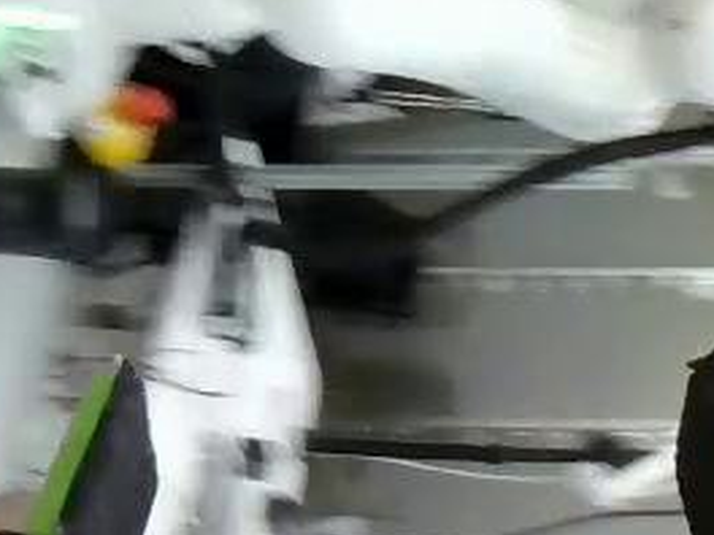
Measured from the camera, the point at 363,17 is 74.3 cm away.
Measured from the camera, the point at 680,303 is 337.3 cm away.
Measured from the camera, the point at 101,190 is 106.4 cm away.
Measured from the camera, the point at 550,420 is 316.7 cm away.
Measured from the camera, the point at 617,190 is 375.5 cm away.
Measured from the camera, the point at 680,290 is 341.7 cm away.
